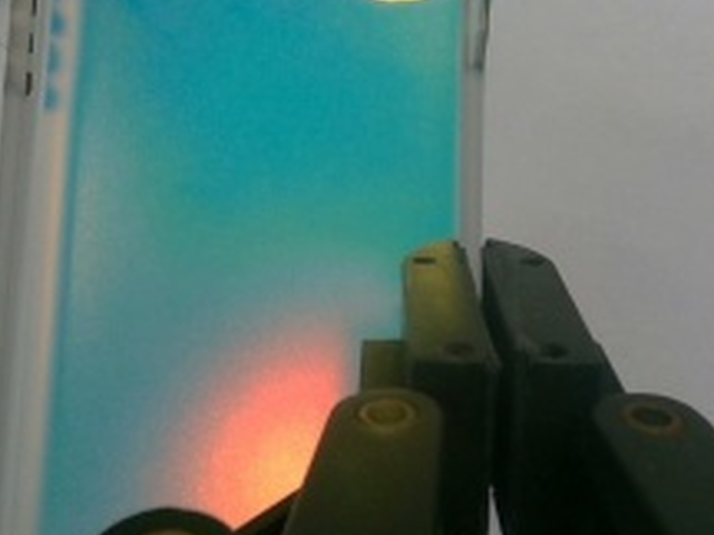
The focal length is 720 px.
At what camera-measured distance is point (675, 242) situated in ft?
0.754

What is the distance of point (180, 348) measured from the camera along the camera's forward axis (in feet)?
0.329

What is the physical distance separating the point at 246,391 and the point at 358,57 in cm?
5.1

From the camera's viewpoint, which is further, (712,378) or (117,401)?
(712,378)

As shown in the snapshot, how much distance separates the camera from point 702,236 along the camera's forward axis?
229 millimetres

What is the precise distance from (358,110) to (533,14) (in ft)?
0.705

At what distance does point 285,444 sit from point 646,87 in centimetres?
22.2

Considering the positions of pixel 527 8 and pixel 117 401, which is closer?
pixel 117 401

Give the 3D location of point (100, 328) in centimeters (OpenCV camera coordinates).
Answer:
(-3.5, 0.8, 10.0)

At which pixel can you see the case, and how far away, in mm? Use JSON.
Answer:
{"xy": [236, 170], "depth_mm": 104}

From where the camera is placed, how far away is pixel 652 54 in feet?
0.885

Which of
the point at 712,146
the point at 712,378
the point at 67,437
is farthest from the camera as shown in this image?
the point at 712,146

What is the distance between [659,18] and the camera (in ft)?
0.912

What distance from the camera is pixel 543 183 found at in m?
0.250

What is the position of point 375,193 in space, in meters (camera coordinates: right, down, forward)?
(0.003, -0.011, 0.104)

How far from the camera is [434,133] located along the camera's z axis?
0.344ft

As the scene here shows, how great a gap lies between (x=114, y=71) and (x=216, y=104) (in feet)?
0.049

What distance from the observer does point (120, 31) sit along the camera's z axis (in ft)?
0.342
